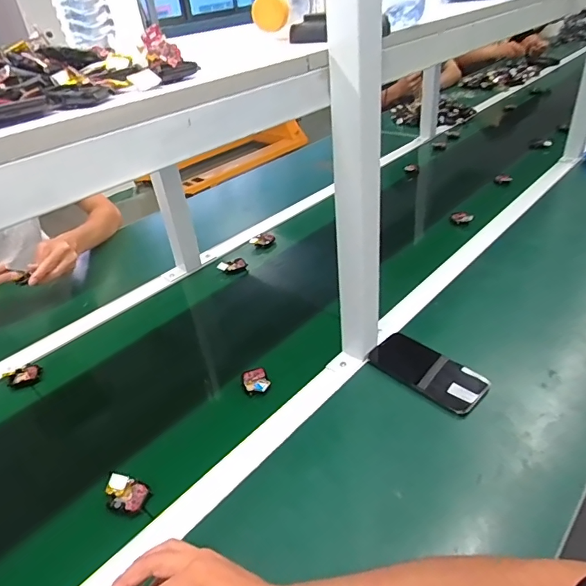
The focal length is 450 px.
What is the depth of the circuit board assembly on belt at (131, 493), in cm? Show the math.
Edge pixels: (106, 485), (148, 501)
Actual span parallel to the image plane ≈ 5.3 cm
Apparent span = √((148 - 106)² + (501 - 485)²) = 45 px
Depth = focal length · actual span / apparent span = 450 · 5.3 / 45 = 53.0 cm
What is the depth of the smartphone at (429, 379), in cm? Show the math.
Edge pixels: (379, 345), (480, 401)
Actual span parallel to the image plane ≈ 16.6 cm
Apparent span = √((480 - 379)² + (401 - 345)²) = 115 px
Depth = focal length · actual span / apparent span = 450 · 16.6 / 115 = 65.0 cm
